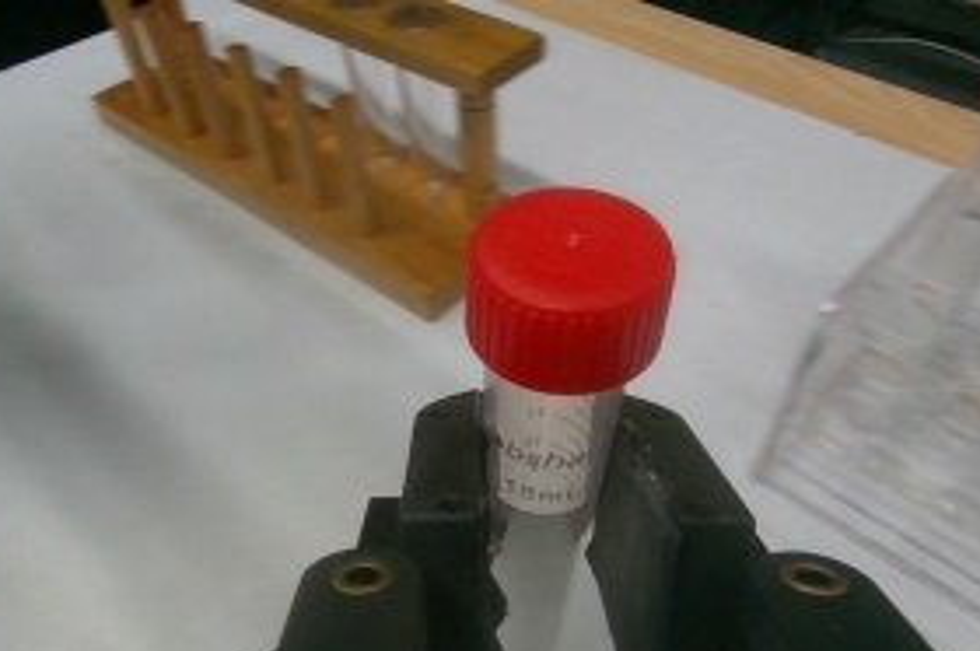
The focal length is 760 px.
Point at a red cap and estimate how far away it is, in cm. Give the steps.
Location: (568, 250)
Opposite edges: (467, 292), (670, 292)
Size in pixels = 670 - 467 = 203 px
Actual size ≈ 2.0 cm
Distance from the camera = focal length * actual size / size in pixels = 760 * 2.0 / 203 = 7.5 cm
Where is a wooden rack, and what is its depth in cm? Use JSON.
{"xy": [383, 208], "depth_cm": 31.5}
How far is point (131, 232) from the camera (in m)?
0.338
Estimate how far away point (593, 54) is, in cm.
42.5
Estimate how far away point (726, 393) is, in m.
0.264
